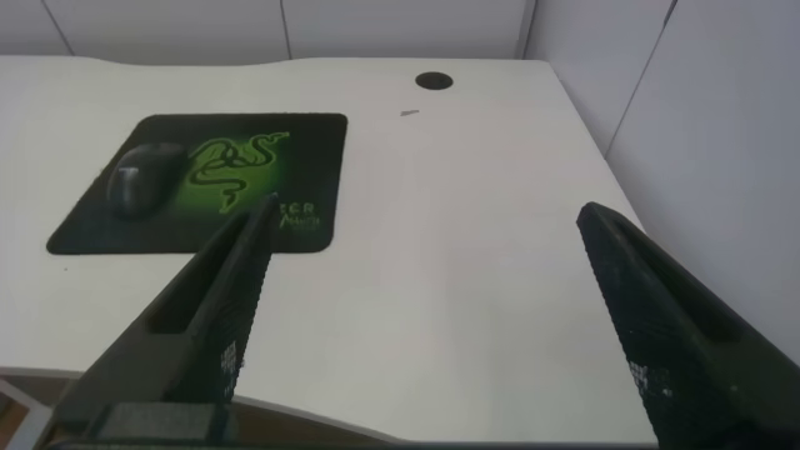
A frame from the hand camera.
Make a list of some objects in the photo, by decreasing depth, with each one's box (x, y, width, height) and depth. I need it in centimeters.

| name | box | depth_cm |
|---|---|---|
| black green mouse pad | [48, 114, 300, 140] | 48.5 |
| black computer mouse | [106, 142, 83, 78] | 42.4 |

